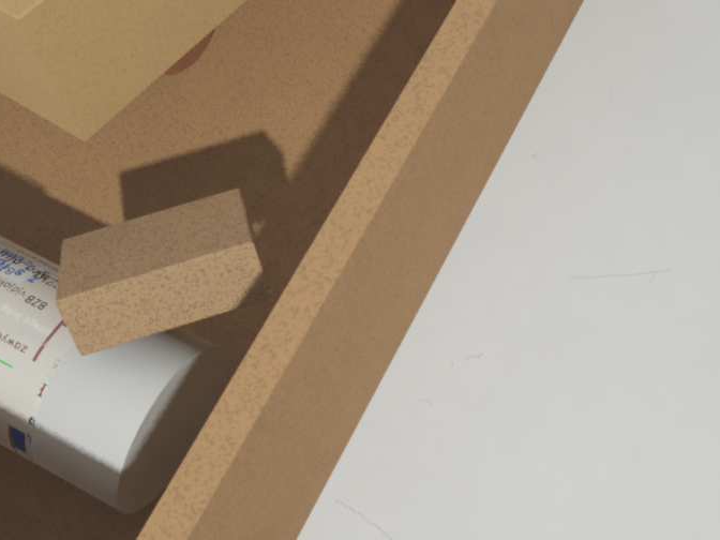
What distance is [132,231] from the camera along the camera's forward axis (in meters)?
0.365

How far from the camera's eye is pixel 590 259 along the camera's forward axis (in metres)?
0.450

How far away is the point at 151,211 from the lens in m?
0.468

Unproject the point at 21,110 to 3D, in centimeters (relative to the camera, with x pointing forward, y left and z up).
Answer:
(49.3, 17.7, 8.4)

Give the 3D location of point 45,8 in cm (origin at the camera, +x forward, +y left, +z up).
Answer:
(32.4, 10.8, 9.0)

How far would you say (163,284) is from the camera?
13.36 inches

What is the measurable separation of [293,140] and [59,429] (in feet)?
0.634

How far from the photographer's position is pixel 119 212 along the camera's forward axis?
0.468 meters

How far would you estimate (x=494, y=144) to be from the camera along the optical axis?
1.429 ft

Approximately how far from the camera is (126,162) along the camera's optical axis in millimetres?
479

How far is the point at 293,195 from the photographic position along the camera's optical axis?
0.467 meters

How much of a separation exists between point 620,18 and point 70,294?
1.084ft

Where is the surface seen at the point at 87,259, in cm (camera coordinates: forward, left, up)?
(35.4, 10.3, 0.4)

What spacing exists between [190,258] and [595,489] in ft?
0.676

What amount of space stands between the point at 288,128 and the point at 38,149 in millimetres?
130

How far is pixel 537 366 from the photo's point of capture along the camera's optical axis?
0.431 meters
